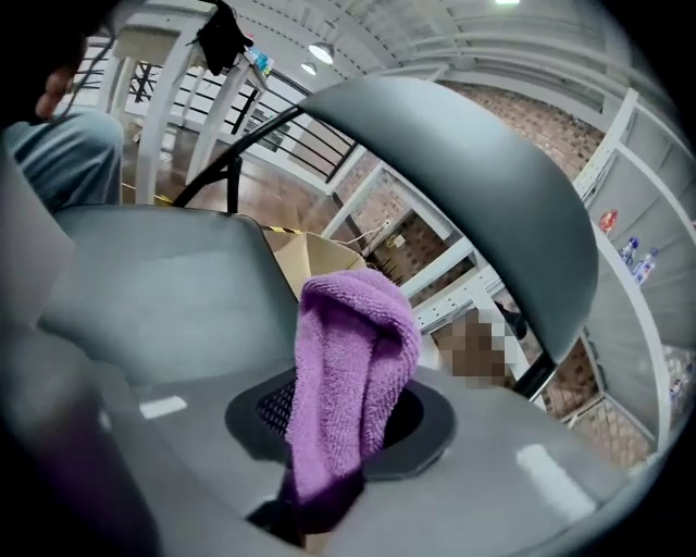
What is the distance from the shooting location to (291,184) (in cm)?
167.6

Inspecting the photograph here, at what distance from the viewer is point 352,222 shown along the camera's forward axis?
1.90 metres

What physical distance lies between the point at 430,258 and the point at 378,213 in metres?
0.74

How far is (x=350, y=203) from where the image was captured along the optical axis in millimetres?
1075

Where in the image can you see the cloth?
(348, 382)

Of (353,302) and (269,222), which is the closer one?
(353,302)

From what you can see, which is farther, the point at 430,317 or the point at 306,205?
the point at 306,205

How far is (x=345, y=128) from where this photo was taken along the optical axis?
166 mm

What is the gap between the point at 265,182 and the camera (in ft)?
4.34

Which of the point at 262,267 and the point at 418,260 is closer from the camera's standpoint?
the point at 262,267

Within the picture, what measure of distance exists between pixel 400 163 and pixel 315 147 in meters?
2.43

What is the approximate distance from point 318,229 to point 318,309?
1.35 meters

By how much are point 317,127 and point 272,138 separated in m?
0.59

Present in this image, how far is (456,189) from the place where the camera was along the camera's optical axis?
117 millimetres

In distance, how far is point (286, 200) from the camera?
4.365ft

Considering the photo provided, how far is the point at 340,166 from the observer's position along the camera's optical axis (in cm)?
212.6

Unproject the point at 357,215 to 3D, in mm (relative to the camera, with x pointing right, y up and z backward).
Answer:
(138, 694, -1862)

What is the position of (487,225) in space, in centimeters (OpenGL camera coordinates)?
(11.2, 3.9, -10.3)
